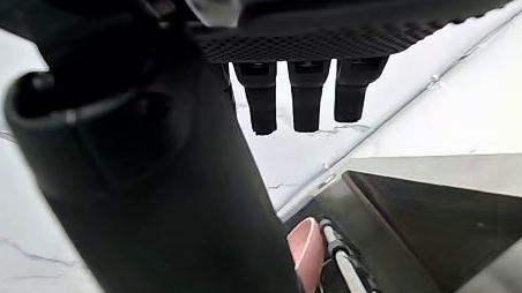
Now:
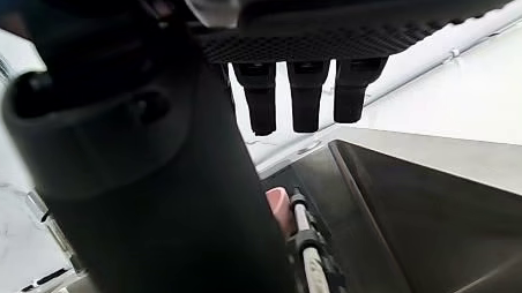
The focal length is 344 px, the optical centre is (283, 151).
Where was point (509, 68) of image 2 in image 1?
[485, 81]
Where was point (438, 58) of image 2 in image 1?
[421, 84]
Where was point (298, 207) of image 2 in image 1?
[326, 228]
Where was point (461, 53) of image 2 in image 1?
[441, 77]
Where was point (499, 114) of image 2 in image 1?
[487, 122]
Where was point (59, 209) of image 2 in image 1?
on the gripper
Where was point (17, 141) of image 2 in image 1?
on the gripper
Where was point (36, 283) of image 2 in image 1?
out of view
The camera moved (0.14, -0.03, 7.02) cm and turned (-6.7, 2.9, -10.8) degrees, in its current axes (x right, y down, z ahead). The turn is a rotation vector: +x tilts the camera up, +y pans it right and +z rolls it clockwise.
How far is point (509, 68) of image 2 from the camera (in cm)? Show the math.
Match in image 1: (485, 81)
Lens distortion: small
Corrected for the turn = (485, 81) rotated by (6.7, -2.9, 10.8) degrees = (480, 79)
Shift in x = 480 - 509 = -29 px
Pixels from centre = 480 - 283 = 197 px
Depth = (focal length * move right - pixels from centre * move ahead) / shift = (344 * 0.14 - 197 * 7.02) / (-29) = (48.16 - 1382.94) / (-29) = -1334.78 / (-29) = 46.0 cm
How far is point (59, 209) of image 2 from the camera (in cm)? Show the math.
Match in image 1: it moves with the camera, so can't triangulate
Depth: about 4.9 cm
